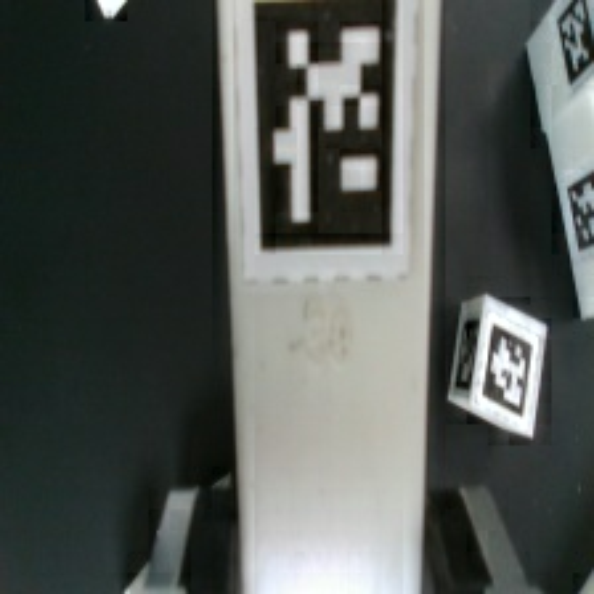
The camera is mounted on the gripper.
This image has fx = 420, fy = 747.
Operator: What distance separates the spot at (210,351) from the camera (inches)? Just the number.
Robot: 9.0
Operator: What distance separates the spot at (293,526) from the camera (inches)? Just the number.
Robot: 2.9
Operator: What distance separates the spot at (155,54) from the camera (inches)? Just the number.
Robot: 9.3
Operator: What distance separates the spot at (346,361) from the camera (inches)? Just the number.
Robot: 2.7
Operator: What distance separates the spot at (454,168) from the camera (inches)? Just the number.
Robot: 9.2
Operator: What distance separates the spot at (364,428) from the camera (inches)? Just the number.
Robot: 2.8
